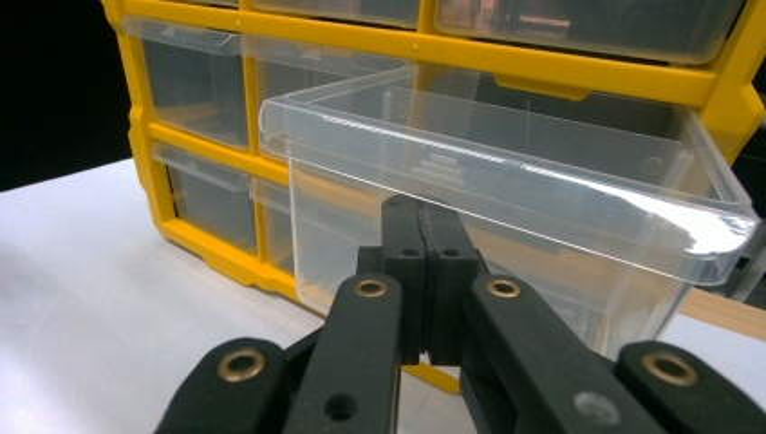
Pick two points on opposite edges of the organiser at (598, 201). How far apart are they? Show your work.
Actual span: about 13.2 cm
Opposite edges: (292, 174), (743, 245)
Span in pixels = sqrt((743 - 292)^2 + (245 - 174)^2) = 457 px
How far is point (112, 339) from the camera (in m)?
0.280
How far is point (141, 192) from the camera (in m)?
0.470
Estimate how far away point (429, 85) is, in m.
0.205
